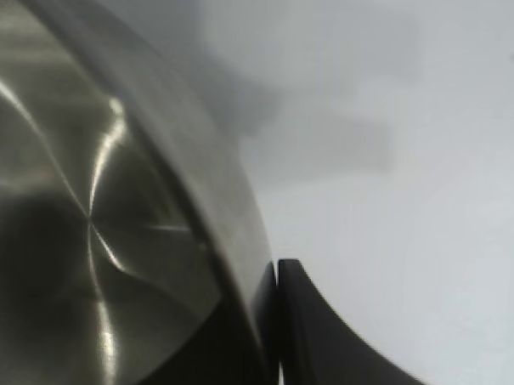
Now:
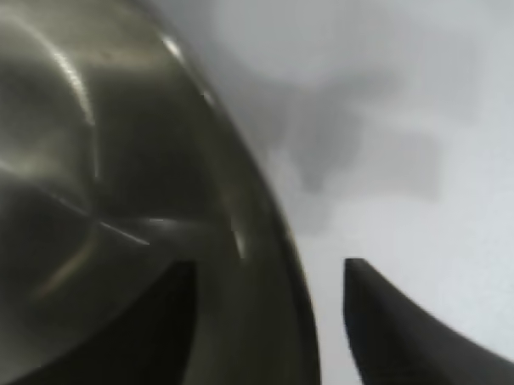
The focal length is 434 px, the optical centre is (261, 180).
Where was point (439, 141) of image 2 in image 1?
[289, 137]
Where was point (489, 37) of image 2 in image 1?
[314, 56]
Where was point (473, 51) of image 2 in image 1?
[304, 67]
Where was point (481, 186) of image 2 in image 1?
[323, 169]
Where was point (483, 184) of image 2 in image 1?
[325, 168]
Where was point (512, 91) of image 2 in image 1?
[336, 94]
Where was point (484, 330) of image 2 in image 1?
[342, 282]
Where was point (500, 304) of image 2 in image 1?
[351, 261]
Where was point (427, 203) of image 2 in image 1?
[287, 186]
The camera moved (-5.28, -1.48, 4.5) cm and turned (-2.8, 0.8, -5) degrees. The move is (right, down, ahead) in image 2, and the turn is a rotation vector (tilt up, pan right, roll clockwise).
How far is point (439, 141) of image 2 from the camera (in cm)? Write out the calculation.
Match in image 1: (289, 137)
Lens distortion: small
Corrected for the turn = (289, 137) rotated by (2.8, -0.8, 5) degrees = (288, 118)
Shift in x = 288 - 439 = -151 px
Pixels from centre = 288 - 261 = 27 px
Depth = (focal length * move right - pixels from centre * move ahead) / shift = (434 * (-5.28) - 27 * 4.5) / (-151) = (-2291.52 - 121.5) / (-151) = -2413.02 / (-151) = 16.0 cm
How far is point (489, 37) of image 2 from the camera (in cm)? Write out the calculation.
Match in image 1: (314, 56)
Lens distortion: small
Corrected for the turn = (314, 56) rotated by (2.8, -0.8, 5) degrees = (320, 38)
Shift in x = 320 - 489 = -169 px
Pixels from centre = 320 - 261 = 59 px
Depth = (focal length * move right - pixels from centre * move ahead) / shift = (434 * (-5.28) - 59 * 4.5) / (-169) = (-2291.52 - 265.5) / (-169) = -2557.02 / (-169) = 15.1 cm
